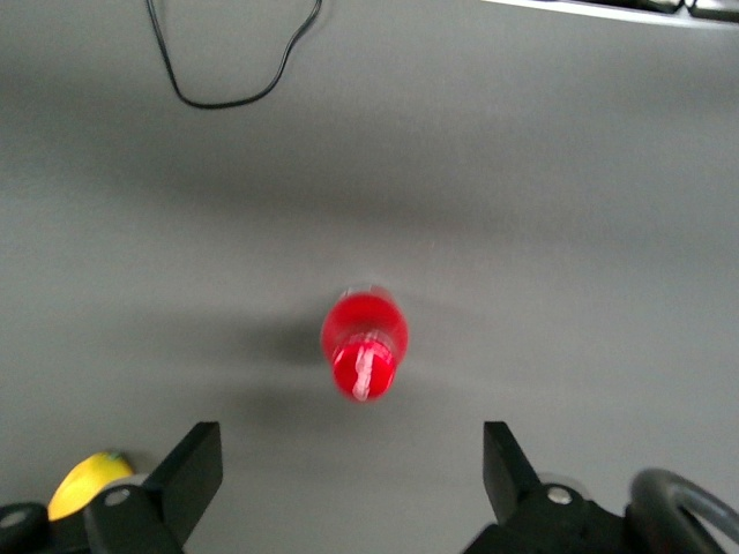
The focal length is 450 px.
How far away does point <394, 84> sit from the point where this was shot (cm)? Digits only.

35.3

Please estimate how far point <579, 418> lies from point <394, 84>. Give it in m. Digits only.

0.314

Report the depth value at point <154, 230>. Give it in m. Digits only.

0.351

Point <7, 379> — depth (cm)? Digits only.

35.1

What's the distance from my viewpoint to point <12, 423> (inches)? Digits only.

13.9

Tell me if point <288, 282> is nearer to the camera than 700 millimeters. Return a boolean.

True

